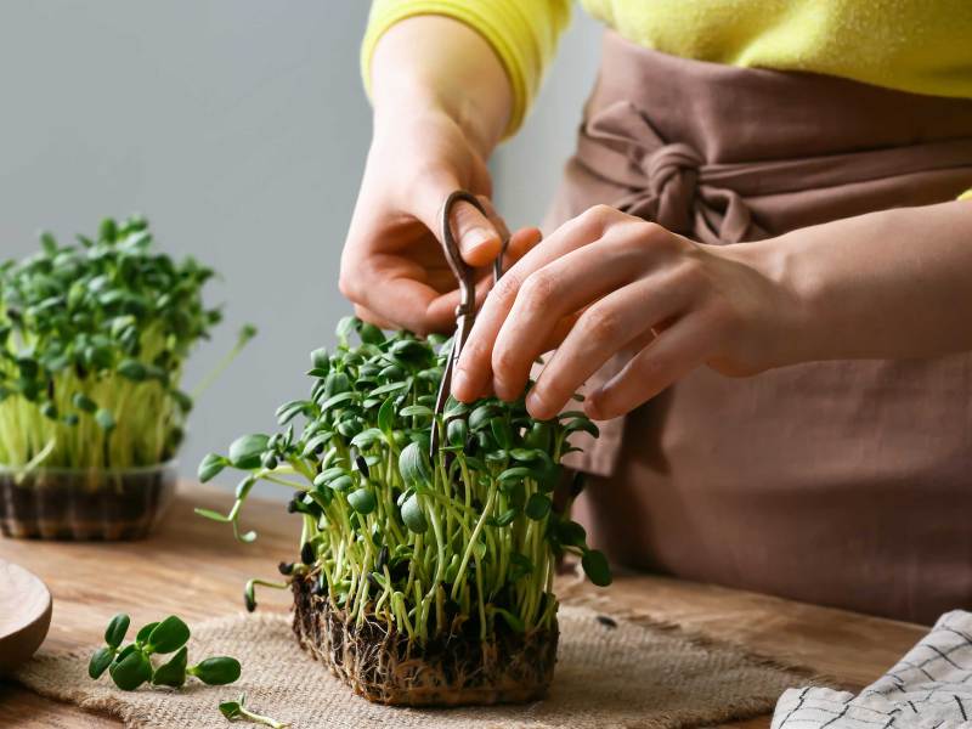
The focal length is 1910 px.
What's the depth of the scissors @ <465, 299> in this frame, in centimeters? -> Around 81.6 cm.
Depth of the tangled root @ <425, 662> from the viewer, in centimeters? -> Around 78.1 cm.
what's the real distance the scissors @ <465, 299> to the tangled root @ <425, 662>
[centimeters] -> Around 15.5 cm.
